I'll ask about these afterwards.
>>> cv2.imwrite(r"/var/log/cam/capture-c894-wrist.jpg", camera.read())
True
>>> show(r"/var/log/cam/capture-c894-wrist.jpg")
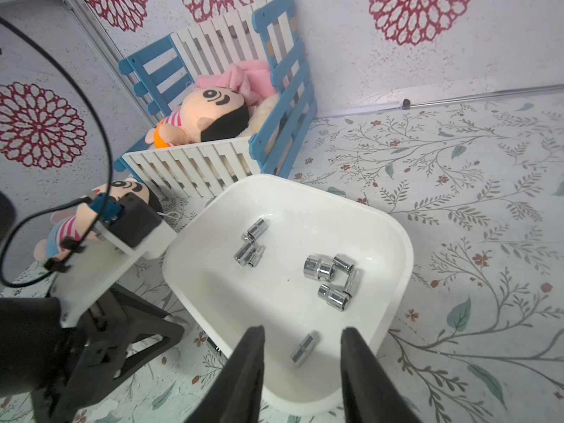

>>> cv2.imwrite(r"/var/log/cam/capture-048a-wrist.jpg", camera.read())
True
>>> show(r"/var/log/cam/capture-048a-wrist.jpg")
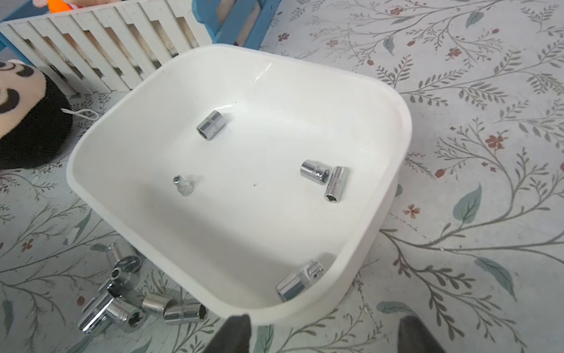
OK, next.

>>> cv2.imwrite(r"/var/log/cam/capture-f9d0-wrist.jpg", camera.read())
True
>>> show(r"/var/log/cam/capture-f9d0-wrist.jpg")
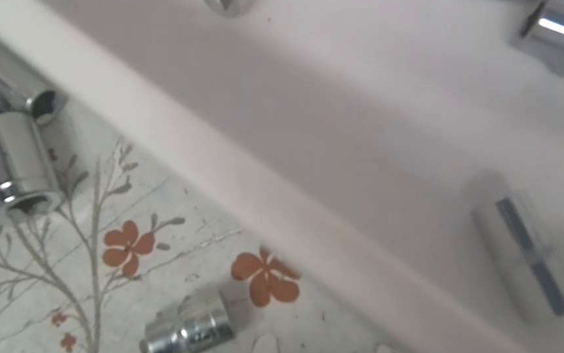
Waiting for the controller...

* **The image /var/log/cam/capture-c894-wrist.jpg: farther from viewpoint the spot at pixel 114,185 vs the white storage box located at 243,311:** the spot at pixel 114,185
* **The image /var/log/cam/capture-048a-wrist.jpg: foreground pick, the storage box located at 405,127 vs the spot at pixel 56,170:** the storage box located at 405,127
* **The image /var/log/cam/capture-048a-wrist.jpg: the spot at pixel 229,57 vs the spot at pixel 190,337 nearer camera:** the spot at pixel 190,337
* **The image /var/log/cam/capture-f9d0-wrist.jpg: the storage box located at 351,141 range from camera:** 0.118m
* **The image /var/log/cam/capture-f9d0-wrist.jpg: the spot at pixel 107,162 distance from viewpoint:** 0.114m
